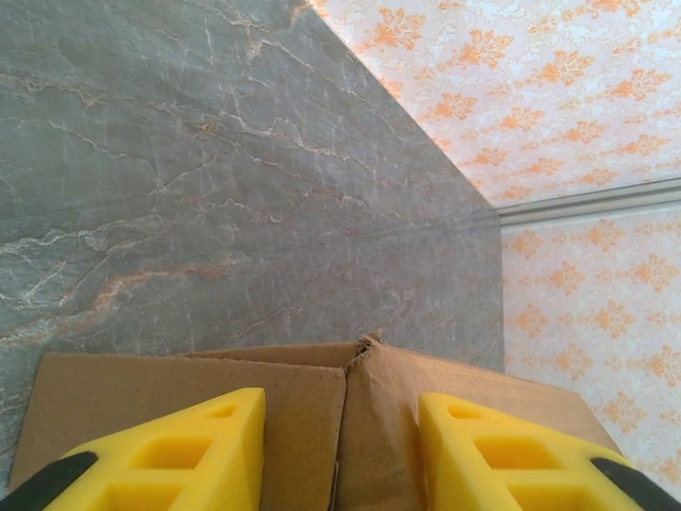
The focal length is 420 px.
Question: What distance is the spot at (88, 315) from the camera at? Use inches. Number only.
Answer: 7.6

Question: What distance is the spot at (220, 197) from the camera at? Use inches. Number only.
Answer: 10.3

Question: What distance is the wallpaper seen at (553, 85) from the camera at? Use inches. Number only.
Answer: 18.6

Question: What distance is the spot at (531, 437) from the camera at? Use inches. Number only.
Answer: 2.7

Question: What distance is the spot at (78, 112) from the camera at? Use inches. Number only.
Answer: 7.8

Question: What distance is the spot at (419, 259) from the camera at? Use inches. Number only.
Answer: 18.8

